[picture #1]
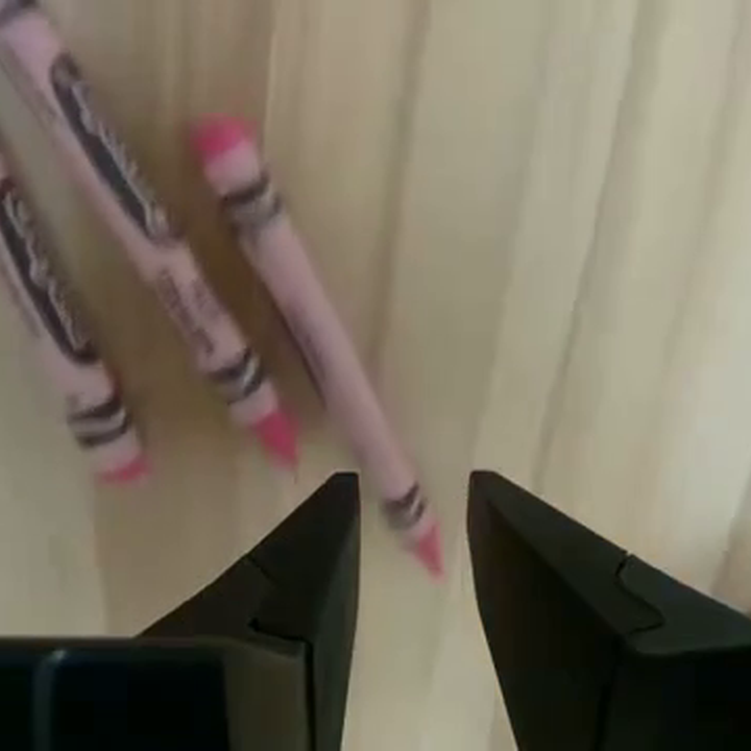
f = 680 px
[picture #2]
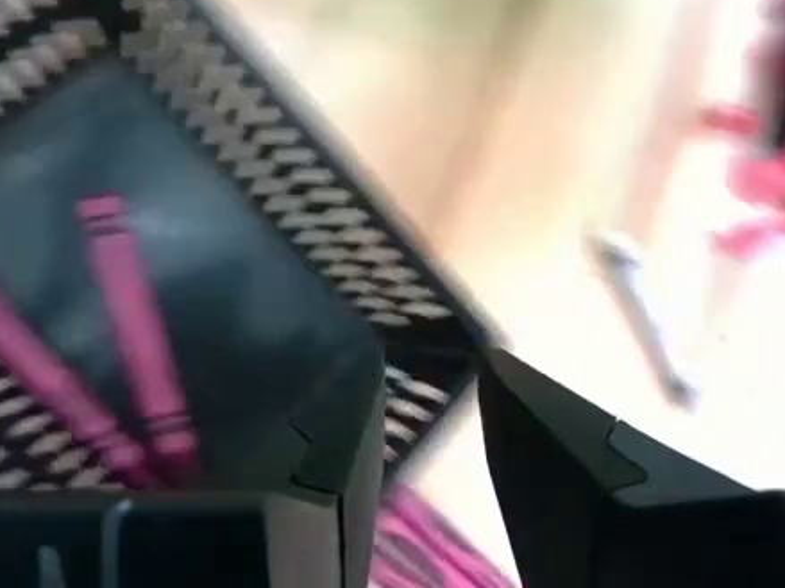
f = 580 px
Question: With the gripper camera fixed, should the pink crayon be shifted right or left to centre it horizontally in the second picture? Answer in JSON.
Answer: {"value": "right"}

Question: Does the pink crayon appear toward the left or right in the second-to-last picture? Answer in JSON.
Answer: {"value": "left"}

